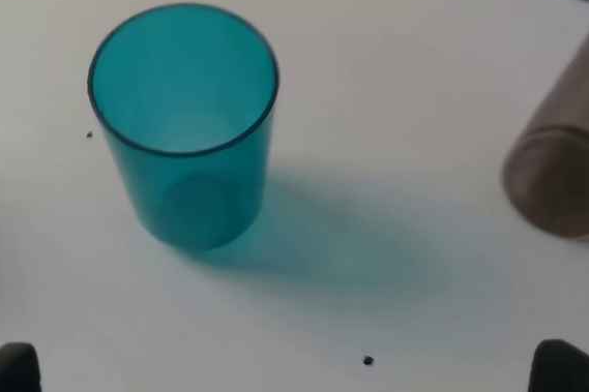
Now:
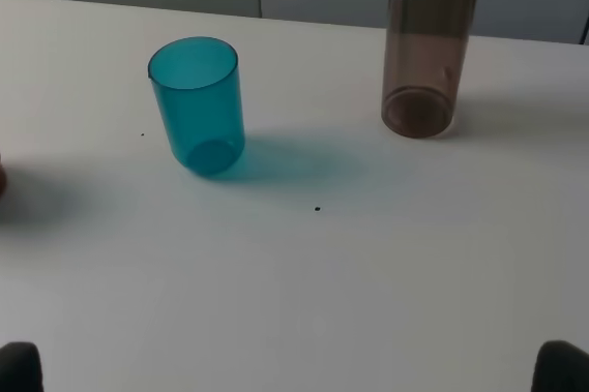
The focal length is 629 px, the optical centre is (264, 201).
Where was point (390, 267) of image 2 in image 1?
out of view
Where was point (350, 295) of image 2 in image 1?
out of view
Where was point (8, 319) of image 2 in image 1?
out of view
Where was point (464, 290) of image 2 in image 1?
out of view
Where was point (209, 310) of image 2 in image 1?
out of view
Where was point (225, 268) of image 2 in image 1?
out of view
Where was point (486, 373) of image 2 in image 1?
out of view
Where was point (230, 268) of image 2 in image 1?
out of view
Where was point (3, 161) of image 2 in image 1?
out of view
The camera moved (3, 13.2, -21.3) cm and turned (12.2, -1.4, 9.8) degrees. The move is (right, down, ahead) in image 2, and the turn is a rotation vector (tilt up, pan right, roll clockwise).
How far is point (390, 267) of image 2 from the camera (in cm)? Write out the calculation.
In image 1: out of view, so can't triangulate
Depth by eye ≈ 42.1 cm
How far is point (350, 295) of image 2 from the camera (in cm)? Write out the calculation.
In image 1: out of view, so can't triangulate
Depth by eye ≈ 40.8 cm
